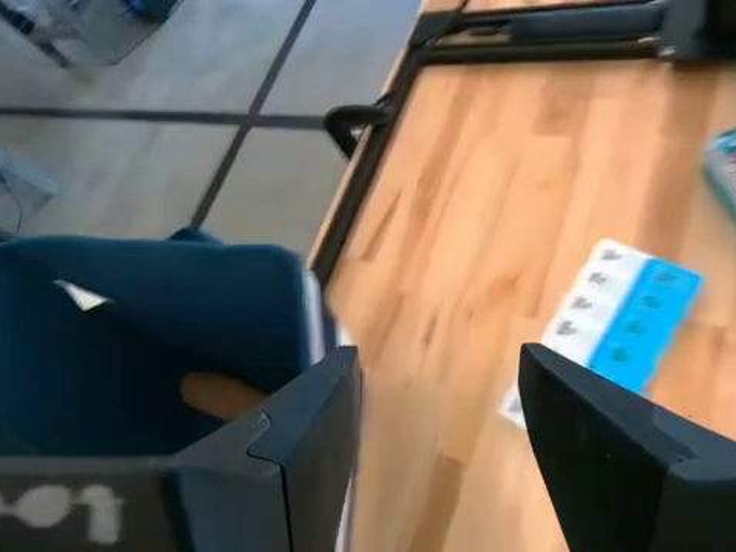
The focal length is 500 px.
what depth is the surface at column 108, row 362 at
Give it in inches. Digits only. 18.3
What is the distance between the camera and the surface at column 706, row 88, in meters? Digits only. 0.495
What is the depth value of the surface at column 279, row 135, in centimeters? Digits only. 215.0
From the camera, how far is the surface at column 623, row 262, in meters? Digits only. 0.428
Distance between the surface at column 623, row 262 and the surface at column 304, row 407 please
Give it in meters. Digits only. 0.427
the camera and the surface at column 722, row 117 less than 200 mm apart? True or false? false
